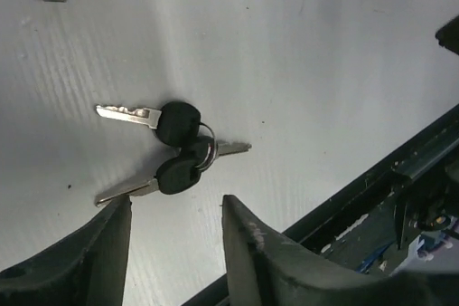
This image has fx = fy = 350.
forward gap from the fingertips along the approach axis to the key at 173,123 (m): 0.04
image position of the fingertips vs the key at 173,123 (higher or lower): lower
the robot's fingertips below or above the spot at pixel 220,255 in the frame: above
